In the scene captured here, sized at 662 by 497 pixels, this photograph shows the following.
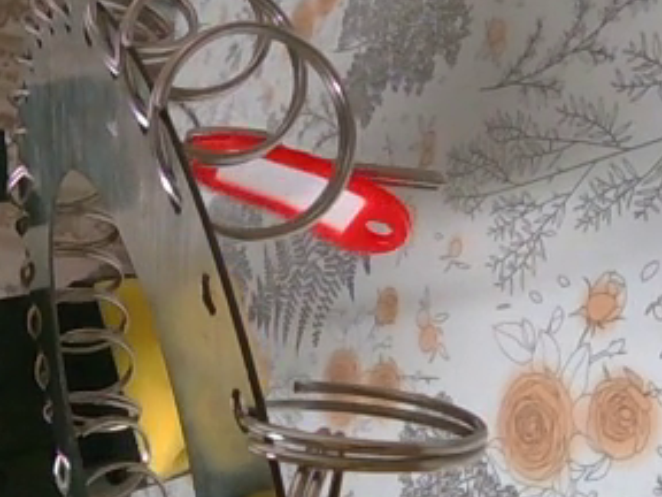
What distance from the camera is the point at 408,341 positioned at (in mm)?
418

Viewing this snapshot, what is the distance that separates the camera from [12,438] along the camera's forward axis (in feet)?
0.754

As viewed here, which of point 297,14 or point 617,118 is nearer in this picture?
point 617,118

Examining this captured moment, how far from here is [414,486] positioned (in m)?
0.400

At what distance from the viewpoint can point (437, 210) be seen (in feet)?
1.347

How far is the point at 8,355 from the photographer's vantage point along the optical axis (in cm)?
23.2

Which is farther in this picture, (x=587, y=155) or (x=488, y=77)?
(x=488, y=77)

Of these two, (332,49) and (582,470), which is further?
(332,49)

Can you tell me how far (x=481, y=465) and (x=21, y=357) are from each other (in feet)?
0.651

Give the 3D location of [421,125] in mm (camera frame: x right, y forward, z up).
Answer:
(43, 431, 59)

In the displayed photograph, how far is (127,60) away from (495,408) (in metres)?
0.273

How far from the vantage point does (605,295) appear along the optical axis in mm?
315

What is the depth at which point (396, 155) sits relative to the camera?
0.450 meters

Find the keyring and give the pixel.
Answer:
[378,456]

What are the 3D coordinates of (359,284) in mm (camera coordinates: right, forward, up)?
(14, 464, -18)

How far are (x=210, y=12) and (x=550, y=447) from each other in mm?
525

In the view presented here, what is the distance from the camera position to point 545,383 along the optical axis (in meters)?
0.336

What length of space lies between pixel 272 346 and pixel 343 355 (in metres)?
0.091
